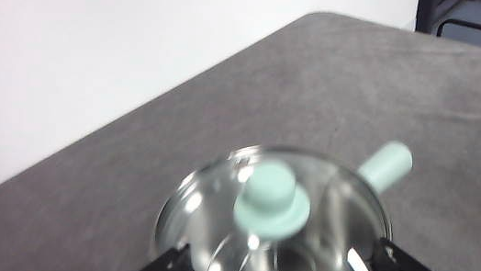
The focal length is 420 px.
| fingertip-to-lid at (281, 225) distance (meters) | 0.13 |
